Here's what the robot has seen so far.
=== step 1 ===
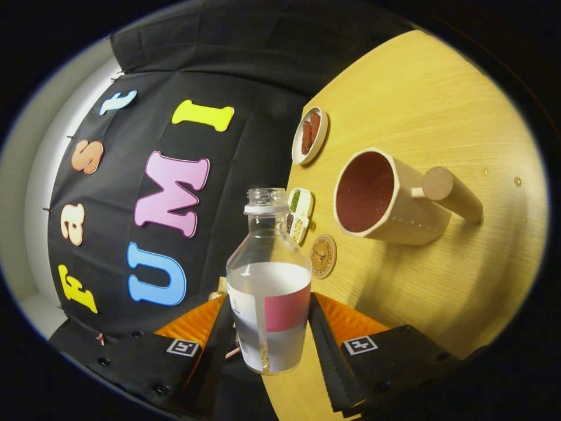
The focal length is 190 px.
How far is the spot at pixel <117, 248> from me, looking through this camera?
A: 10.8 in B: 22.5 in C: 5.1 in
B: 22.5 in
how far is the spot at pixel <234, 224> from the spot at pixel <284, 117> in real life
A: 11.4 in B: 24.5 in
B: 24.5 in
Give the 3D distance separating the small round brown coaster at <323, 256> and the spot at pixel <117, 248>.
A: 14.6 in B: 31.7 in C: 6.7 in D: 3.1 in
B: 31.7 in
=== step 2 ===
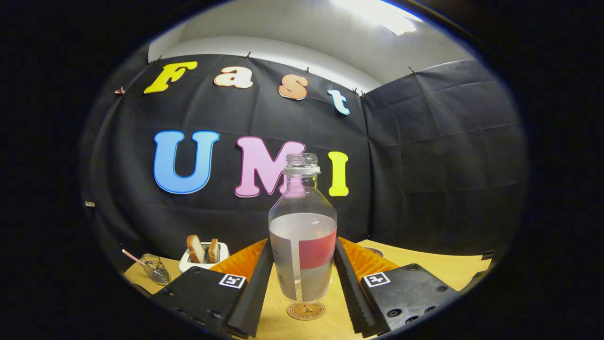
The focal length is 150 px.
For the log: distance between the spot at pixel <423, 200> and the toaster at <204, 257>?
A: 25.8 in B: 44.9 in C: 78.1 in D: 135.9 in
B: 44.9 in
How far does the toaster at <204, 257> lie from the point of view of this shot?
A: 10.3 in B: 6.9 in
A: 10.3 in
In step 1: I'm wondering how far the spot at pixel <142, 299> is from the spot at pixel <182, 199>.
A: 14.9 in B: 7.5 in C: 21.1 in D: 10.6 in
C: 21.1 in
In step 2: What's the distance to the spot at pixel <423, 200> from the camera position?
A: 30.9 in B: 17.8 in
A: 30.9 in
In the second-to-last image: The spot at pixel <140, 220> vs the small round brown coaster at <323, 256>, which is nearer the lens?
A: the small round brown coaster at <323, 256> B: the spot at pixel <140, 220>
A: the small round brown coaster at <323, 256>
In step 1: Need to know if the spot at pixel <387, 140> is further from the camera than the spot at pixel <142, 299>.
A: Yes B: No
B: No
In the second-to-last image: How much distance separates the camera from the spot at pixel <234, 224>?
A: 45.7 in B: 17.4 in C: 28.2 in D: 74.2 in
C: 28.2 in
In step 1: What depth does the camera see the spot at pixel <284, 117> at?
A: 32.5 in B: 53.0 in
A: 32.5 in
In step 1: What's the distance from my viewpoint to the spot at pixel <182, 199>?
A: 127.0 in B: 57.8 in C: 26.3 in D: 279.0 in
C: 26.3 in
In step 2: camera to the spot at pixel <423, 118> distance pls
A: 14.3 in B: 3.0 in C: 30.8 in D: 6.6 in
C: 30.8 in
